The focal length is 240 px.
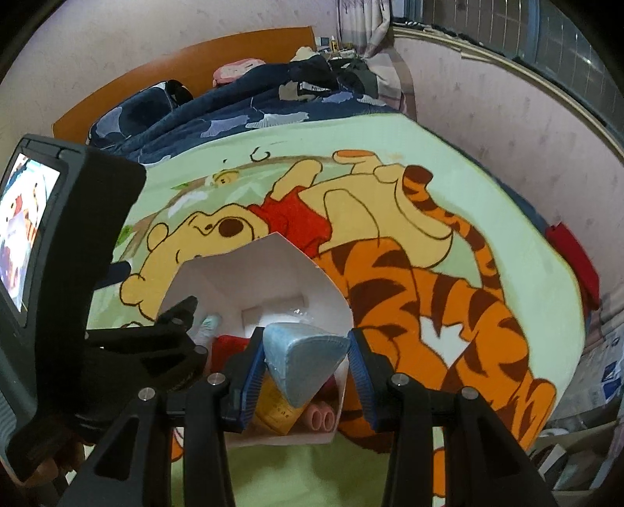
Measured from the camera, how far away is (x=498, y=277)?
396 millimetres

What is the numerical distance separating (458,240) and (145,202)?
0.822 m

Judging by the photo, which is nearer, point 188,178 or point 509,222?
point 509,222

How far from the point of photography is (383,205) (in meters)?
0.510

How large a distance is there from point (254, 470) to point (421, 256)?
465 millimetres

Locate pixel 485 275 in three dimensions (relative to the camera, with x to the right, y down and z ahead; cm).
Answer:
(37.2, 1.4, 40.0)

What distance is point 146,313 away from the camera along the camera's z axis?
387 millimetres

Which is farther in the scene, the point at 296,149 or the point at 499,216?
the point at 296,149

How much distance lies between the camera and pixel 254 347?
0.099m

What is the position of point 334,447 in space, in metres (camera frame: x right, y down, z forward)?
(0.037, 0.243, 0.260)

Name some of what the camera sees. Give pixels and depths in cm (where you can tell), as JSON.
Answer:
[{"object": "light blue wedge-shaped sponge", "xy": [308, 347], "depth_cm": 9.1}, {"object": "red cloth", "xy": [573, 261]}, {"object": "blanket", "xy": [429, 156], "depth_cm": 63.4}, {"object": "white open box", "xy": [254, 265], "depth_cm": 26.7}]

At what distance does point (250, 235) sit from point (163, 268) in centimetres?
19.9

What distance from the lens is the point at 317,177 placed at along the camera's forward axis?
568 mm

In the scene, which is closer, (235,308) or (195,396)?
(195,396)

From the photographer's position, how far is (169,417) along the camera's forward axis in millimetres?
61

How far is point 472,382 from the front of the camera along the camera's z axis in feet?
0.956

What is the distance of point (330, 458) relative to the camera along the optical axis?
0.827 ft

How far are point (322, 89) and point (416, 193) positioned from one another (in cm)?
89.6
